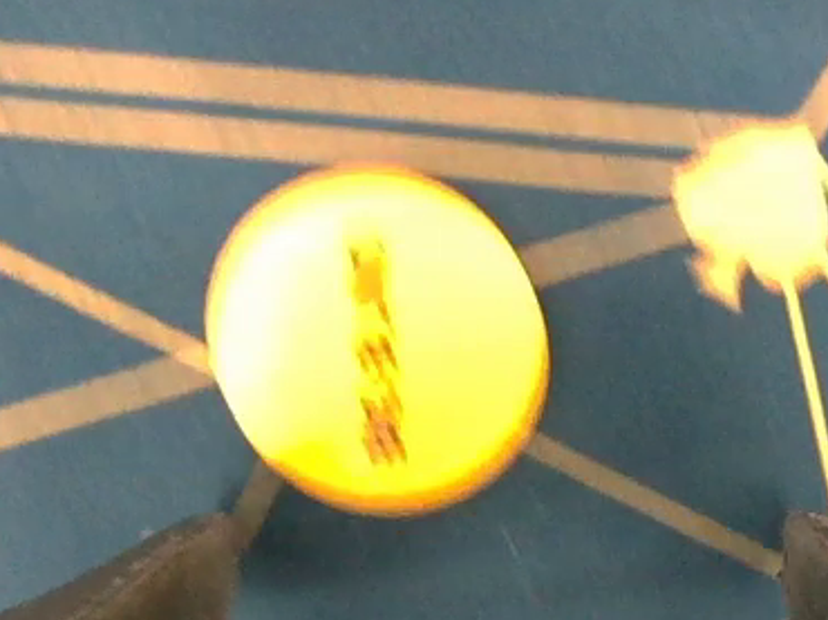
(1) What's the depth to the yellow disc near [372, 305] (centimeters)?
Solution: 13.8 centimeters
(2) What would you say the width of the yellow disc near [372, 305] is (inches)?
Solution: 1.9 inches
